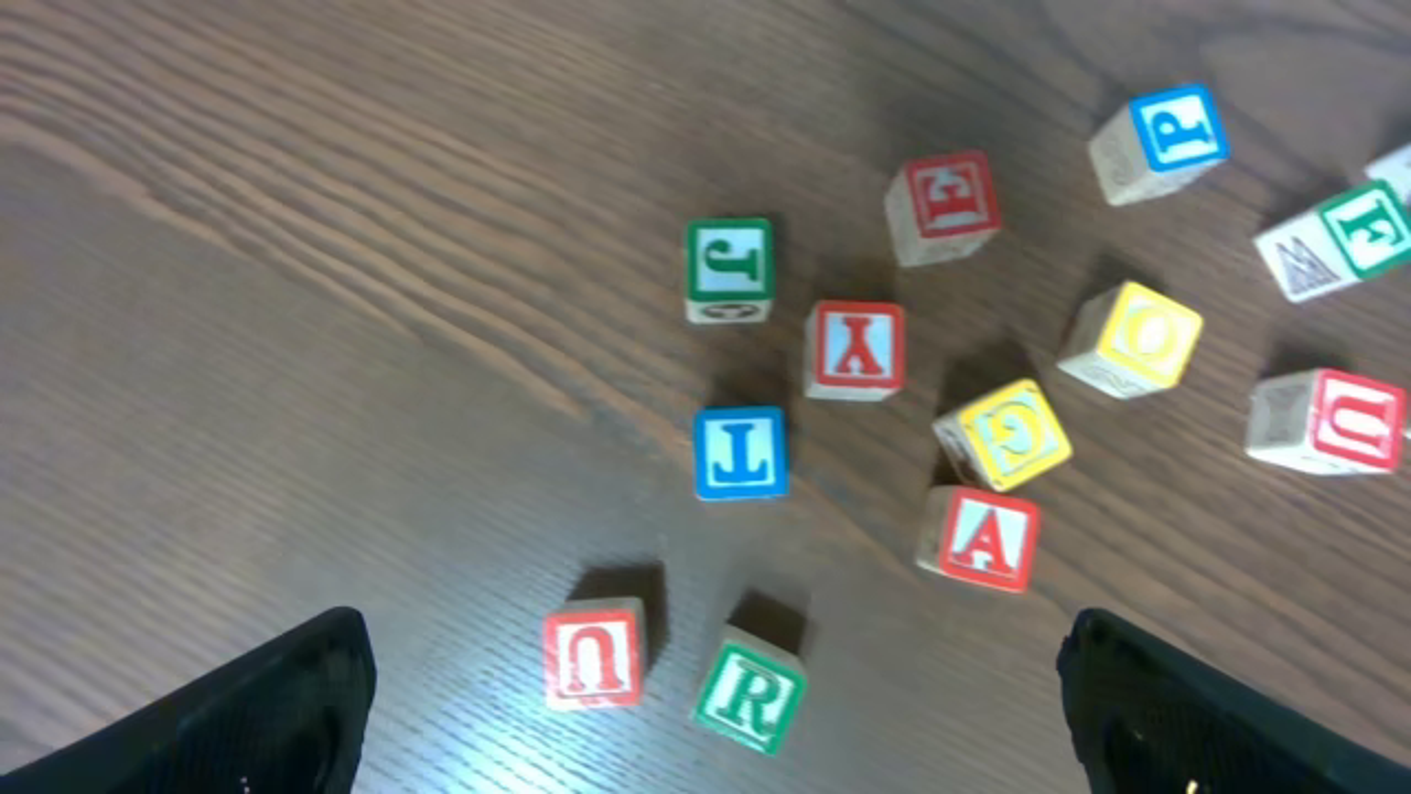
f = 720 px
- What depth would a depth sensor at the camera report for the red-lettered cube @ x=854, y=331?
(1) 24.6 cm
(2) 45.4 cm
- 1
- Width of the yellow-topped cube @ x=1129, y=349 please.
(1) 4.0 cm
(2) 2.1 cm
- 1
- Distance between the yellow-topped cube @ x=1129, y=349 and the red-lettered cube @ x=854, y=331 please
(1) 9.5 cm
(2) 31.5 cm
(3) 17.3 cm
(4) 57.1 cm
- 1
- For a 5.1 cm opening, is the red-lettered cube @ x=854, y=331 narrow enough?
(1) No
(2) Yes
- 2
